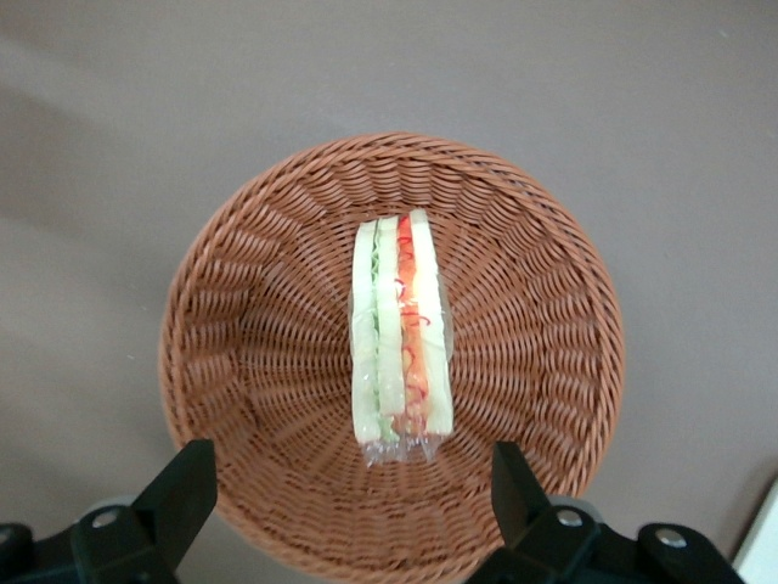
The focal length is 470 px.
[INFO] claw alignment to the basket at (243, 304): 3.6 inches left and 0.8 inches up
